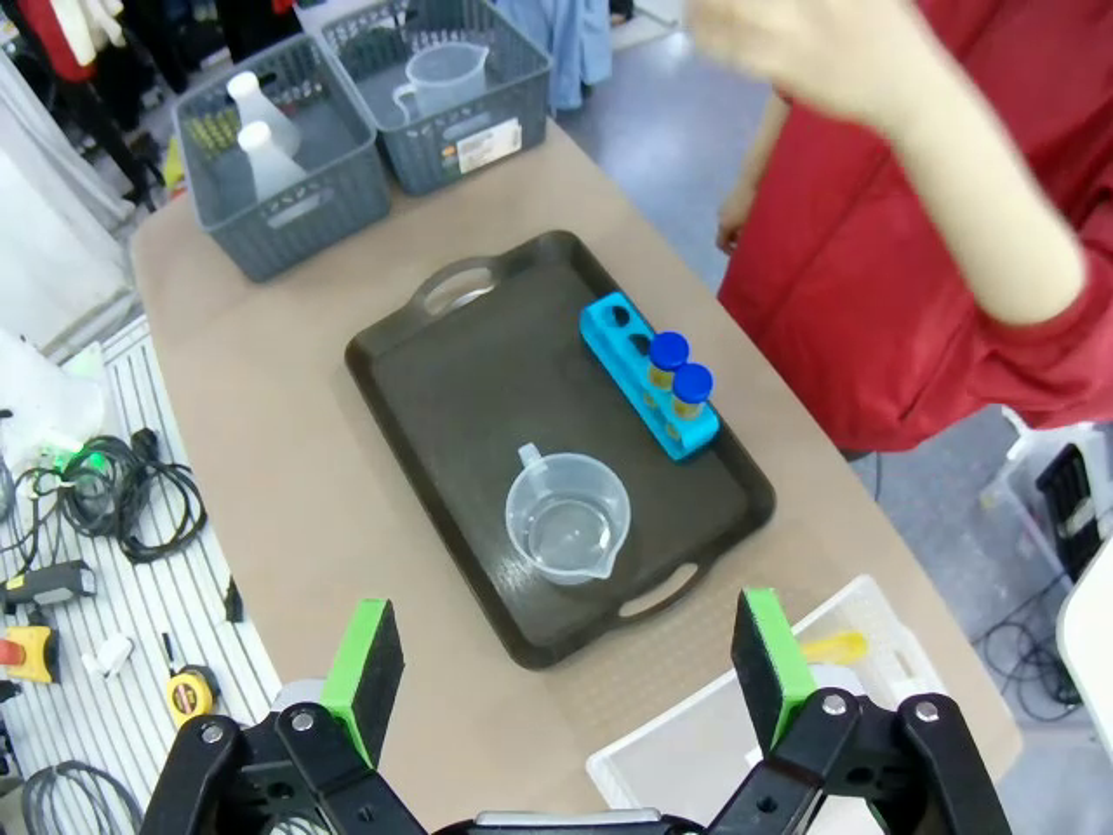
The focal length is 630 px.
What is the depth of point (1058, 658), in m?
1.29
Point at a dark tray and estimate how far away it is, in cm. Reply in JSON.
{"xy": [480, 369], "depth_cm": 64.9}
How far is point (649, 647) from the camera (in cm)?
54.8
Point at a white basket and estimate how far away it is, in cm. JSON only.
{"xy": [689, 757], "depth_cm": 51.2}
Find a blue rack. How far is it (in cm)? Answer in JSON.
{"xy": [616, 331], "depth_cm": 59.4}
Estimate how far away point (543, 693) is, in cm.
53.7
